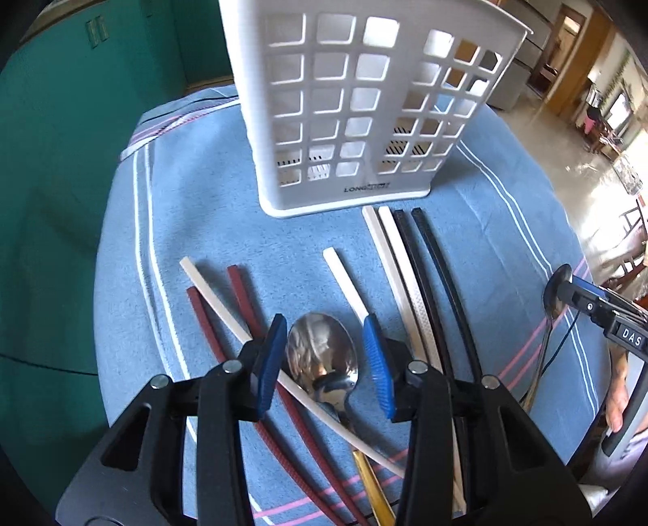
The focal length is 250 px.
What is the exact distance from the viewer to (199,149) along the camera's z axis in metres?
0.19

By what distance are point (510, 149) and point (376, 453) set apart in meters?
0.36

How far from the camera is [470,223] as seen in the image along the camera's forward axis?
0.19 meters

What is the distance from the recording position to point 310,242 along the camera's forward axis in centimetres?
16.6

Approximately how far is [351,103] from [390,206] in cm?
10.0

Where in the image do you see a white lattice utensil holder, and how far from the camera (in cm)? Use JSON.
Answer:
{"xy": [365, 109], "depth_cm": 10.0}

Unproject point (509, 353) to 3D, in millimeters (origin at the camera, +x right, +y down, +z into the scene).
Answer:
(143, 75, 142)

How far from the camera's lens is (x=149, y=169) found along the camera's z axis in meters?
0.18

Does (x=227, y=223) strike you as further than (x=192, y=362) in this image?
Yes

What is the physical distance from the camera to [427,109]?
104 mm

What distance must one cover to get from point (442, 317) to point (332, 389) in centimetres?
8.8

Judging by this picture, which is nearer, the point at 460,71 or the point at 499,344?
the point at 460,71

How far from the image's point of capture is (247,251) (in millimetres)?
158

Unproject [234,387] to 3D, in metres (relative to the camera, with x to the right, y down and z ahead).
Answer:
(-0.029, 0.042, 0.068)

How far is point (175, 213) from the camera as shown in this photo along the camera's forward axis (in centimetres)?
16.3

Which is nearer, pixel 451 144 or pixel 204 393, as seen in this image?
pixel 204 393

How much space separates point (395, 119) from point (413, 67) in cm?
3.3

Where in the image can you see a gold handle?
[372, 487]

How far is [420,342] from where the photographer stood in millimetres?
143
